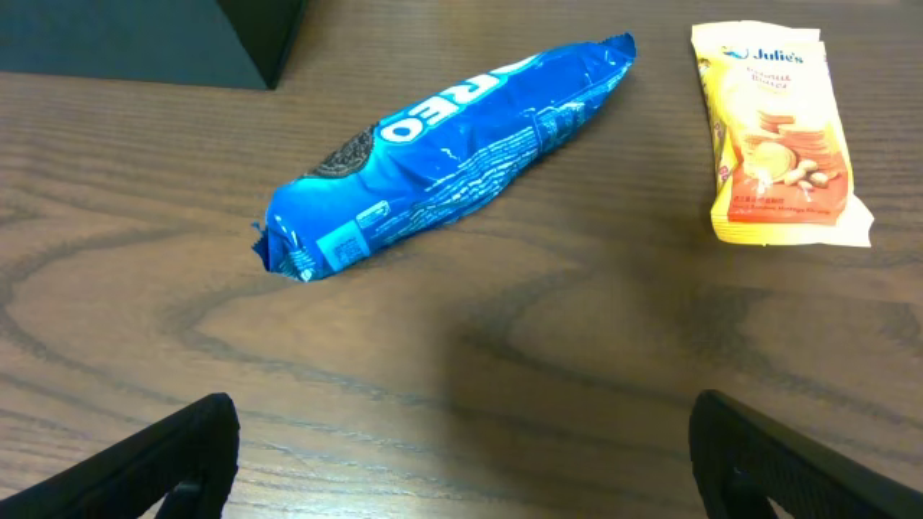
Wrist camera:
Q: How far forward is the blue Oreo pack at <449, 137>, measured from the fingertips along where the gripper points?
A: 0.126 metres.
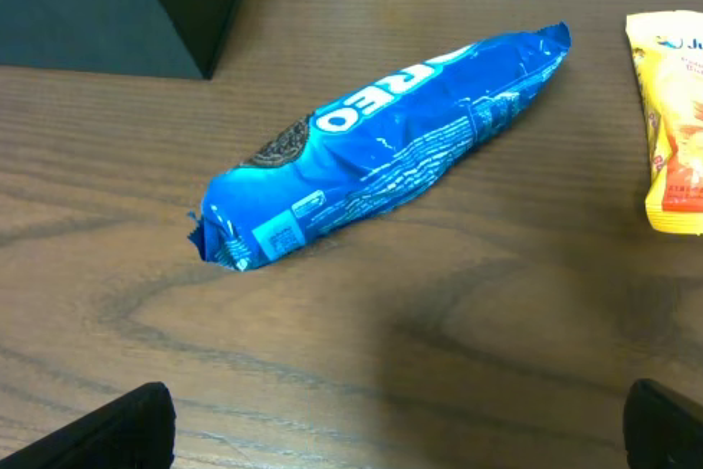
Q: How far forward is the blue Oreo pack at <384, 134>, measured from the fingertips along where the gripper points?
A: 0.124 metres.
